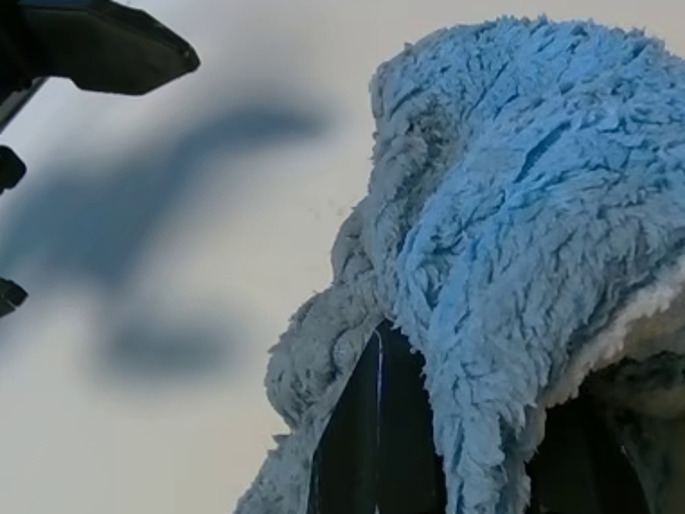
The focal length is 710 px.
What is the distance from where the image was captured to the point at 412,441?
0.08 metres

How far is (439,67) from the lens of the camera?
12.1cm

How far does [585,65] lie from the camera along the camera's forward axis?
10.6cm

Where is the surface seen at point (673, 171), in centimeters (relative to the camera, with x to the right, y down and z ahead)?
(4.2, -1.1, 8.7)

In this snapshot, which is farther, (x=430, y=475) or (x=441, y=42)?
(x=441, y=42)

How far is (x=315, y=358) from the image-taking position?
0.399 ft

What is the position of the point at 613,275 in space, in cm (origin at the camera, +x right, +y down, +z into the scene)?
(3.3, 0.2, 8.3)

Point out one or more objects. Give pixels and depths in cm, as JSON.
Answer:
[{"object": "rag", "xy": [604, 209], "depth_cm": 8.5}]

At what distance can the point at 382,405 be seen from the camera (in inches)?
3.33

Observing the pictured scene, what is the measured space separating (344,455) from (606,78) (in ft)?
0.21

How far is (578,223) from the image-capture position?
84 mm

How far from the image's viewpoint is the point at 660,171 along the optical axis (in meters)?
0.09

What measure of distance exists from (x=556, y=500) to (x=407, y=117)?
6.9 centimetres

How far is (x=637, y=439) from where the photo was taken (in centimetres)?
11.2

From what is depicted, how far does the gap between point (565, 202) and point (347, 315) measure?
4.6 cm

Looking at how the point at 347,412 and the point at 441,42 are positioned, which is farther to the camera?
the point at 441,42

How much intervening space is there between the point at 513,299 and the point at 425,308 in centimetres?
1.4
